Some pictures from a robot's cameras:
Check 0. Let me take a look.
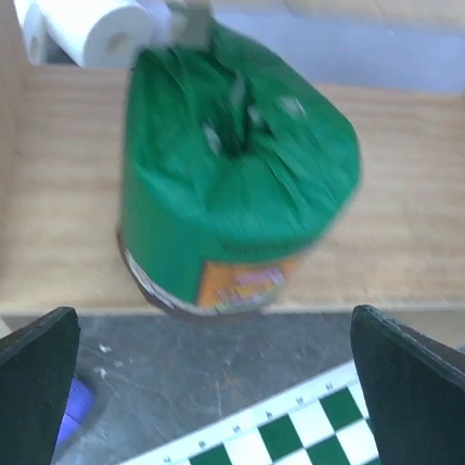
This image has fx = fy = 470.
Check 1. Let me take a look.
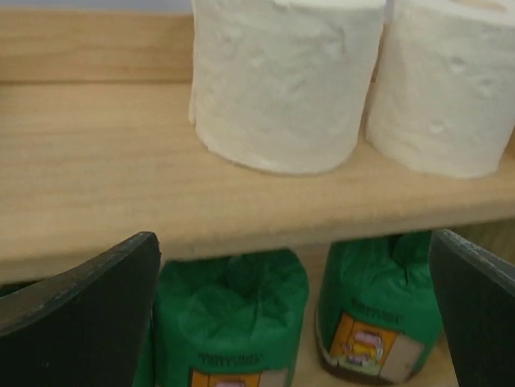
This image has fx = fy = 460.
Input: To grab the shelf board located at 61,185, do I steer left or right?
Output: left
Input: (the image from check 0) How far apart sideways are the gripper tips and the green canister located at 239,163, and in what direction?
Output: 0.9 centimetres to the right
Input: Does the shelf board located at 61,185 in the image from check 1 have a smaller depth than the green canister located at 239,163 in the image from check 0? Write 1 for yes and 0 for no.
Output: 0
